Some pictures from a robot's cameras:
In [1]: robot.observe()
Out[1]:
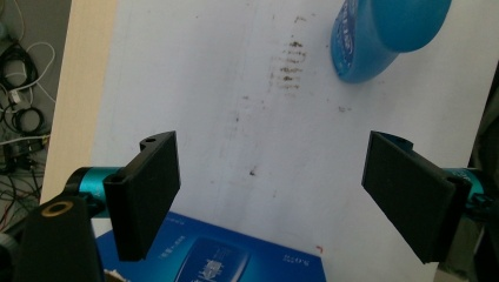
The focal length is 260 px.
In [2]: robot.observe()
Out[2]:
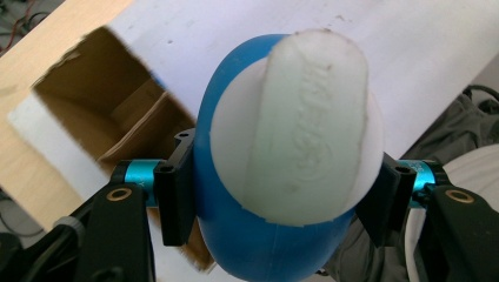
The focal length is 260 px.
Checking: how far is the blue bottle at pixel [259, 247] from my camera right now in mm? 84mm
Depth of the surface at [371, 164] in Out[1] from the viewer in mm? 106mm
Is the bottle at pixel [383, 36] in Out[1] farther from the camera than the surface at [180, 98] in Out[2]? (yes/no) No
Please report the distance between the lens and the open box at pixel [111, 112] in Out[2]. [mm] 403mm
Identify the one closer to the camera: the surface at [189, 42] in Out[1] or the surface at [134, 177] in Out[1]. The surface at [134, 177] in Out[1]
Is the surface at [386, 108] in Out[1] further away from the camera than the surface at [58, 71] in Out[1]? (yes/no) No
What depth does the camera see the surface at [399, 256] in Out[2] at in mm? 417mm
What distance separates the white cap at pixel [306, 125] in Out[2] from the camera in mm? 61mm
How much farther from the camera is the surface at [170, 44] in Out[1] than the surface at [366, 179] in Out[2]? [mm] 288mm
